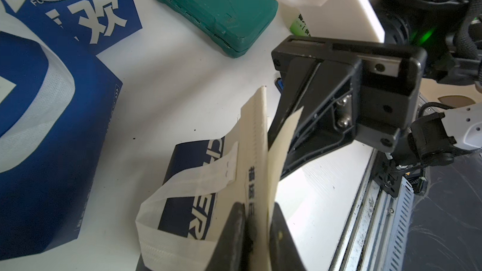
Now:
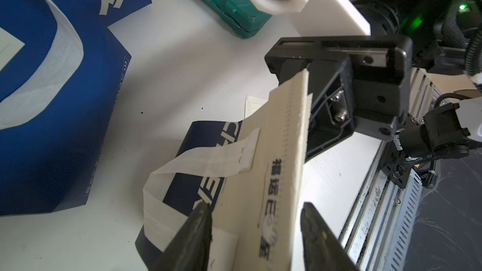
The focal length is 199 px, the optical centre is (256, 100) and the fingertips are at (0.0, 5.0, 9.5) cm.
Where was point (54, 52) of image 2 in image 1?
[45, 90]
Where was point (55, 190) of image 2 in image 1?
[46, 229]
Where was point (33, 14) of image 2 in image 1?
[25, 54]
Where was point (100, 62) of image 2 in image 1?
[91, 93]
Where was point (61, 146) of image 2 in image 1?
[52, 183]
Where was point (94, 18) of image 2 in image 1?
[85, 51]
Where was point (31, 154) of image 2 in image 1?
[22, 196]
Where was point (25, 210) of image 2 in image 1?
[15, 254]
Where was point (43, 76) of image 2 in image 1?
[35, 115]
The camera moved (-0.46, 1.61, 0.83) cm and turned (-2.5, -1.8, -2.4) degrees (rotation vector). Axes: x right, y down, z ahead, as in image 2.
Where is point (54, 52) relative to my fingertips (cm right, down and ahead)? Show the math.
Same point in image 1: (45, 90)
Lens distortion: small, but non-square pixels can throw off triangulation
Depth by eye ≈ 18.9 cm
Right of the camera ≈ -19.3 cm
Down from the camera ≈ -4.2 cm
From the fingertips = (right, down, depth) - fingertips = (-19.3, -4.2, 18.9) - (0.0, 5.0, 9.5) = (-19.3, -9.2, 9.4) cm
If I closed now, would that point be between the fingertips? no
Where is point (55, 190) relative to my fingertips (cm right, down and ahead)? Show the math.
Same point in image 1: (46, 229)
Lens distortion: small, but non-square pixels can throw off triangulation
Depth by eye ≈ 18.7 cm
Right of the camera ≈ -19.0 cm
Down from the camera ≈ 8.0 cm
From the fingertips = (right, down, depth) - fingertips = (-19.0, 8.0, 18.7) - (0.0, 5.0, 9.5) = (-19.0, 3.0, 9.2) cm
If I closed now, would that point be between the fingertips? no
